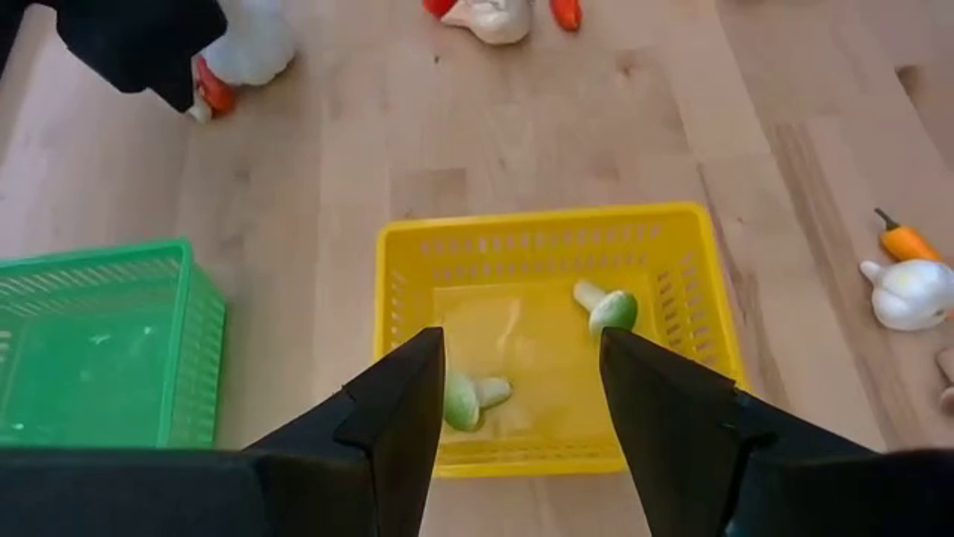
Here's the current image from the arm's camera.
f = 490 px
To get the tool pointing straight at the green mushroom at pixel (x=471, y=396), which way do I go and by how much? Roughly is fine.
left 1 in and down 3 in
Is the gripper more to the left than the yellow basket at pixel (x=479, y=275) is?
no
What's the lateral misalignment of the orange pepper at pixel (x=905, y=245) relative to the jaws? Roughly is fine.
right 8 in
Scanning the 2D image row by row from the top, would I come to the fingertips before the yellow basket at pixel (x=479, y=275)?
no
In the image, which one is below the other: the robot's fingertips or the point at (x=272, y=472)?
the point at (x=272, y=472)
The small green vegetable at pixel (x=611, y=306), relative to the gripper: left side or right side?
right
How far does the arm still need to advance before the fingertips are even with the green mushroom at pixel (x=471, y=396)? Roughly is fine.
4 in
